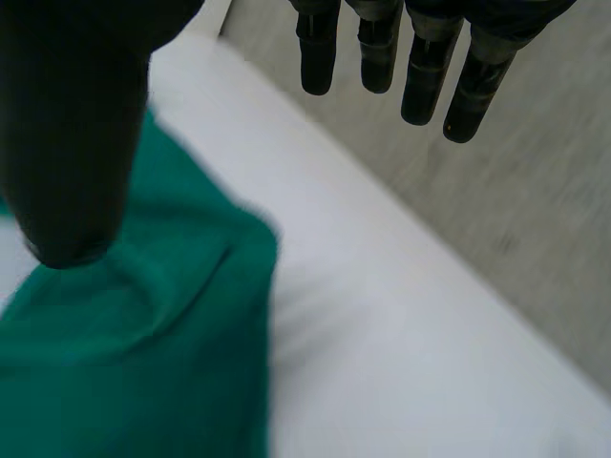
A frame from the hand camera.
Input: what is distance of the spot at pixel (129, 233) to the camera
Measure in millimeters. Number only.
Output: 314
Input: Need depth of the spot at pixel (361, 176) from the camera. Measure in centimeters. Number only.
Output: 69.6
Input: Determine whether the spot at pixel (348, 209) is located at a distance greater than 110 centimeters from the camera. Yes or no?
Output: no
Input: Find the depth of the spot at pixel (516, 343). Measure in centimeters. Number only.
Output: 52.4
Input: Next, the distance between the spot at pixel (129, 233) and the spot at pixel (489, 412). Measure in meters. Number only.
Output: 0.390
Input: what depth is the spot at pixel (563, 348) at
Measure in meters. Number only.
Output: 0.574
